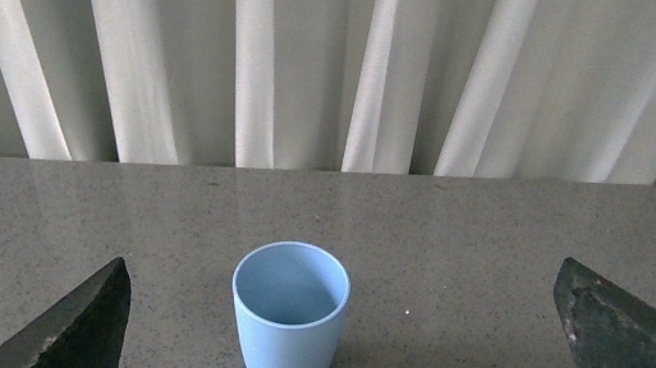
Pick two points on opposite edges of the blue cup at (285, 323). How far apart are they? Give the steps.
True size: about 6.8 cm
Opposite edges: (237, 323), (343, 323)
Size in the image = 343 - 237 = 106 px
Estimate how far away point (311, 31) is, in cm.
55.5
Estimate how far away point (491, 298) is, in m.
0.469
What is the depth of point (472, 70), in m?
0.565
